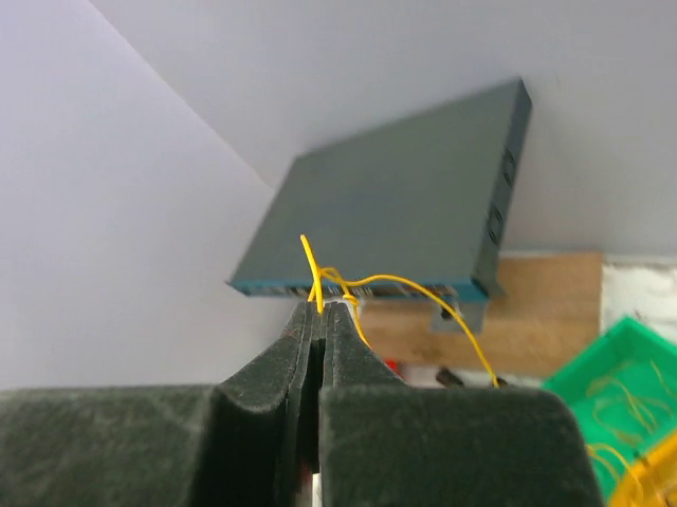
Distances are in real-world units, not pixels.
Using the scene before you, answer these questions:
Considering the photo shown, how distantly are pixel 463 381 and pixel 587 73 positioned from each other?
46.1 centimetres

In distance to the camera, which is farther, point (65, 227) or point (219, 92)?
point (219, 92)

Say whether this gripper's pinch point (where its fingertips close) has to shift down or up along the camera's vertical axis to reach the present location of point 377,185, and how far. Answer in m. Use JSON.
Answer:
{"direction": "up", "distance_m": 0.118}

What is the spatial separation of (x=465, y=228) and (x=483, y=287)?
0.067 metres

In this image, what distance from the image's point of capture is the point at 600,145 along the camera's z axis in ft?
1.708

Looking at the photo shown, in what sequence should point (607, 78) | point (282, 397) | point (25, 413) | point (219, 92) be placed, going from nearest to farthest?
point (25, 413), point (282, 397), point (607, 78), point (219, 92)

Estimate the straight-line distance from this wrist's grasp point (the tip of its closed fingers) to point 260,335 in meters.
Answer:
0.862

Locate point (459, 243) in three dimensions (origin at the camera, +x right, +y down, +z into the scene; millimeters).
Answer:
(120, -13, 421)

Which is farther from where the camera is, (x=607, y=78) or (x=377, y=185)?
(x=377, y=185)

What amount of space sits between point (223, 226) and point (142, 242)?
175mm

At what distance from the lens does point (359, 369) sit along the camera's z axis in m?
0.084

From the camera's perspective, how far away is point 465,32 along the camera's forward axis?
483 mm

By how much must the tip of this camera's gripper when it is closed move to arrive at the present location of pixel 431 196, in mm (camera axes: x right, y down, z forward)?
(112, -89, 340)

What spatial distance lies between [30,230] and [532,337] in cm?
81.4

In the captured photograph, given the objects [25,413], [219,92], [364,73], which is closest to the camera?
[25,413]

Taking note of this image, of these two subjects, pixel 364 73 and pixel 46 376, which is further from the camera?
pixel 46 376

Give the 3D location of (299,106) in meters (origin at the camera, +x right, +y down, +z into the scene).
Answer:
(-0.071, -0.257, 0.712)

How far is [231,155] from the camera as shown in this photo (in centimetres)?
91.7

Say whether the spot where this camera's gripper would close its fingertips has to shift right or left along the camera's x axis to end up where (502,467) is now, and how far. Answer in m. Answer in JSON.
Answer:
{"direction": "right", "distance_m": 0.018}

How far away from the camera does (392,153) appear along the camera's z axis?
1.954 ft

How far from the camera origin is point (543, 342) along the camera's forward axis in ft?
2.034

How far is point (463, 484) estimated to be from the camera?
0.095ft

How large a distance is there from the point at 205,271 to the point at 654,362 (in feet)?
2.543

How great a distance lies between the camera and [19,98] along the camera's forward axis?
651mm

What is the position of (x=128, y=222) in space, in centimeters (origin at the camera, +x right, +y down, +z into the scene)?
(-39.7, -6.2, 76.9)

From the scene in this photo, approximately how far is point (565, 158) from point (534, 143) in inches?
1.84

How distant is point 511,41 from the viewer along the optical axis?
0.469 meters
